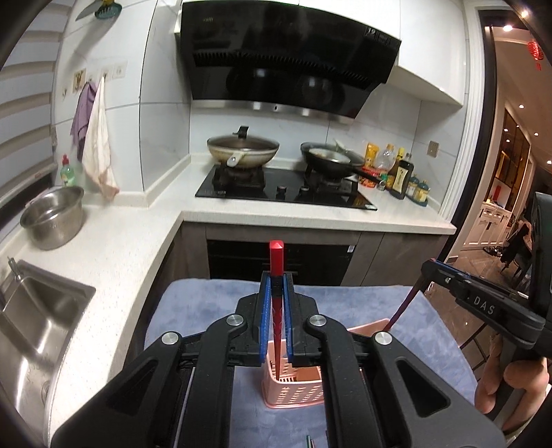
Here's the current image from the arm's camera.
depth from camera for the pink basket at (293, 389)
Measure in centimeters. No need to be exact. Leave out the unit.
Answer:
20
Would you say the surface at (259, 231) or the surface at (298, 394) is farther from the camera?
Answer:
surface at (259, 231)
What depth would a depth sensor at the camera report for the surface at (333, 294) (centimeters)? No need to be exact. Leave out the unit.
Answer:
50
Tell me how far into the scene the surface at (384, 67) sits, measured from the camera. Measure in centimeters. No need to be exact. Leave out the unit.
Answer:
64
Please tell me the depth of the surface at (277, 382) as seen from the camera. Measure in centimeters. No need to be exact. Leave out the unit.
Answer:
18
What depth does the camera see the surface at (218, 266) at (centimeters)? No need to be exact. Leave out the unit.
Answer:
82
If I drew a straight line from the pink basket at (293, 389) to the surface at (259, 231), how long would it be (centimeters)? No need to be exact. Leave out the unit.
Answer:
58
